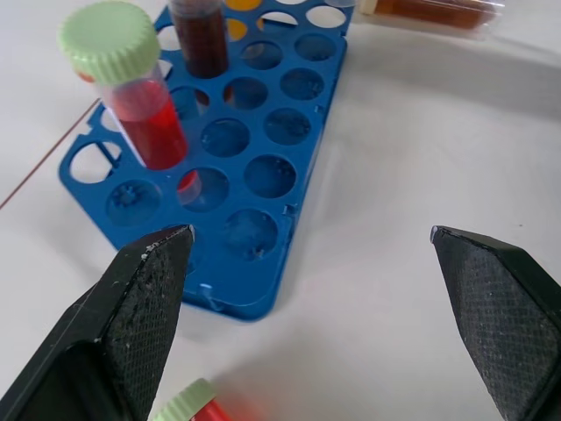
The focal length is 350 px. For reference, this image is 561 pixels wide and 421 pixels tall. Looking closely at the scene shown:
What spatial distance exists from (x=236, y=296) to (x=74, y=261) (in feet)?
0.390

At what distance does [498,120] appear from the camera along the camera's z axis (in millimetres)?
259

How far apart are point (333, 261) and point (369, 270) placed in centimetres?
2.2

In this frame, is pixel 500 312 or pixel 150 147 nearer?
pixel 500 312

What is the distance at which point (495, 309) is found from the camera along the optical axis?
73 millimetres

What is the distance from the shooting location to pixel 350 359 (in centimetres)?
18.4

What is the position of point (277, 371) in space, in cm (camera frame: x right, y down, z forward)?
(-0.2, 8.4, 18.2)

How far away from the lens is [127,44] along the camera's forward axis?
0.399ft

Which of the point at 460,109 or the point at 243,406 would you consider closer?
the point at 243,406

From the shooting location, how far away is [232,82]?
0.697 ft

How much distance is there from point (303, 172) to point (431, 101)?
0.482ft

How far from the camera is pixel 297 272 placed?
206mm

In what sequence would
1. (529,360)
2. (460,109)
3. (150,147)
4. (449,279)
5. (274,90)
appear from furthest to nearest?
(460,109)
(274,90)
(150,147)
(449,279)
(529,360)

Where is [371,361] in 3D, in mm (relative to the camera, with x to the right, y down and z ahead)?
(48, 80, 182)

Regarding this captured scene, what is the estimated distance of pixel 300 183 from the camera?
0.183m

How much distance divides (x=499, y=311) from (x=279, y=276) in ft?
0.462

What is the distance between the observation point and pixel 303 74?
22.2cm

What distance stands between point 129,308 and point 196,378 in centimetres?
13.6

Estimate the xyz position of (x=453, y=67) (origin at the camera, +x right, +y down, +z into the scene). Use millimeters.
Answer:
(143, -119, 284)

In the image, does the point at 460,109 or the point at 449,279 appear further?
the point at 460,109

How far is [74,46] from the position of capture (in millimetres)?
121

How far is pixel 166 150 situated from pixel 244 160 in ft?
0.130

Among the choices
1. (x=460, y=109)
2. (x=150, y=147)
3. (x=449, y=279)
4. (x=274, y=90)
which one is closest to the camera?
(x=449, y=279)
